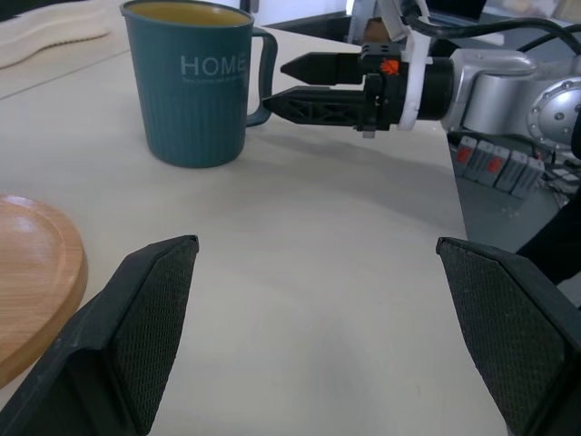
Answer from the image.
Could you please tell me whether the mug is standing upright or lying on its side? The mug is standing upright.
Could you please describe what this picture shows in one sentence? Seen from between two dark gripper jaws, a pale tabletop holds a teal mug and part of a round wooden item, with another robot arm's black gripper beside the mug's handle.
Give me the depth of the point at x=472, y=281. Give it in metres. roughly 0.085 m
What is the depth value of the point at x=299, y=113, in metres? roughly 0.271 m
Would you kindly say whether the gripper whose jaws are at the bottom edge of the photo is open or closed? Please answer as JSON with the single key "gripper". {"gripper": "open"}
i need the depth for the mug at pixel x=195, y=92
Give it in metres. roughly 0.221 m
